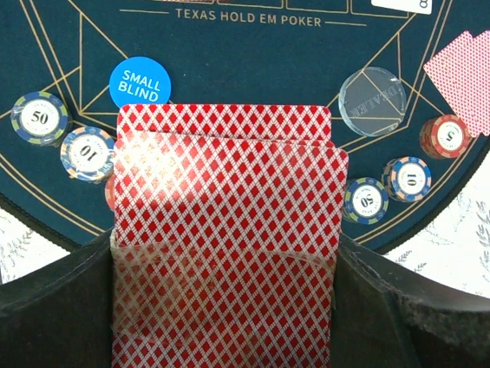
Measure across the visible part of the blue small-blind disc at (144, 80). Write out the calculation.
True size ≈ 4.9 cm
Opposite edges: (109, 84), (169, 78)
Size in pixels = sqrt((169 - 109)^2 + (84 - 78)^2) = 60 px
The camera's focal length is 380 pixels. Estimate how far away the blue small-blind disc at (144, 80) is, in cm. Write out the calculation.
Depth = focal length * true size / size in pixels = 380 * 4.9 / 60 = 31.0 cm
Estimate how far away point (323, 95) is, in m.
0.340
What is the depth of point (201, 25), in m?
0.324
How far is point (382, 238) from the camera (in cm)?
34.6
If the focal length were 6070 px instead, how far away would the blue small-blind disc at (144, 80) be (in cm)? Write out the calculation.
Depth = focal length * true size / size in pixels = 6070 * 4.9 / 60 = 495.7 cm
